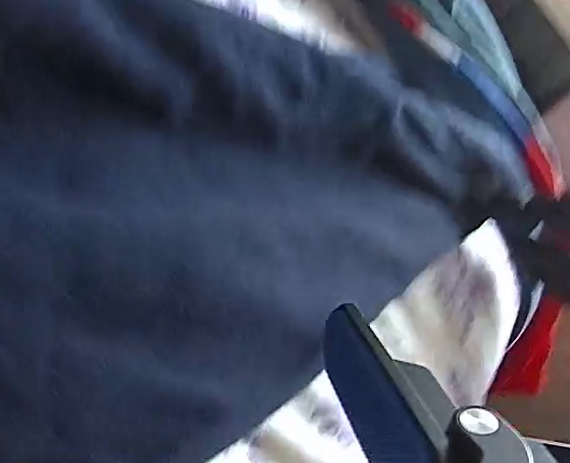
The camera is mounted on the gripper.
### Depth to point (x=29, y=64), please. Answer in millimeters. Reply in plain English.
The distance from the camera to point (x=29, y=64) is 159 millimeters.

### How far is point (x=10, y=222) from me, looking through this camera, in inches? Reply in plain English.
The estimated depth of point (x=10, y=222) from the camera is 5.6 inches.

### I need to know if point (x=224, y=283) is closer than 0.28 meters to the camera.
Yes.

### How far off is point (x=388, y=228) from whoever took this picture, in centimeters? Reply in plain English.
The estimated depth of point (x=388, y=228) from the camera is 27.9 centimeters.

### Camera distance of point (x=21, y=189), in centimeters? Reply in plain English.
Point (x=21, y=189) is at a depth of 15.0 centimeters.

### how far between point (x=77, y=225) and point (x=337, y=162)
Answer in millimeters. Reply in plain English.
The actual distance between point (x=77, y=225) and point (x=337, y=162) is close to 151 millimeters.

